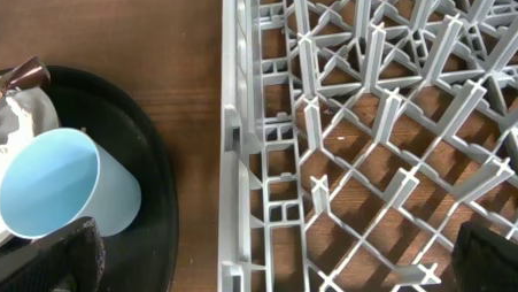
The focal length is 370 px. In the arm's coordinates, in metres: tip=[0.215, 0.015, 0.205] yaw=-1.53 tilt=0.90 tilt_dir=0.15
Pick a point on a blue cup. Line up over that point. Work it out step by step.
Blue cup: at (66, 183)
Spot straight below the gripper: (314, 273)
Error right in the picture ≈ -0.199 m
Error up in the picture ≈ 0.066 m
Picture right, in the arm's axes = (cos(yaw), sin(yaw)) = (cos(-1.53), sin(-1.53)) = (0.041, -0.999)
Picture up, in the arm's axes = (-sin(yaw), cos(yaw)) = (0.999, 0.041)
Move = error right × picture right + error up × picture up = -0.199 × (0.041, -0.999) + 0.066 × (0.999, 0.041) = (0.058, 0.202) m
Goal = tip + move = (0.215, 0.015) + (0.058, 0.202) = (0.273, 0.217) m
Length of the move = √(0.058² + 0.202²) = 0.210 m
Lined up already (within 0.02 m)? 0.210 ≥ 0.02, so no
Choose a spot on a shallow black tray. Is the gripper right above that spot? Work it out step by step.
Shallow black tray: at (93, 105)
Spot straight below the gripper: (314, 273)
Error right in the picture ≈ -0.220 m
Error up in the picture ≈ 0.157 m
Picture right, in the arm's axes = (cos(yaw), sin(yaw)) = (cos(-1.53), sin(-1.53)) = (0.041, -0.999)
Picture up, in the arm's axes = (-sin(yaw), cos(yaw)) = (0.999, 0.041)
Move = error right × picture right + error up × picture up = -0.220 × (0.041, -0.999) + 0.157 × (0.999, 0.041) = (0.148, 0.226) m
Goal = tip + move = (0.215, 0.015) + (0.148, 0.226) = (0.363, 0.241) m
Length of the move = √(0.148² + 0.226²) = 0.270 m
Lined up (within 0.02 m)? 0.270 ≥ 0.02, so no
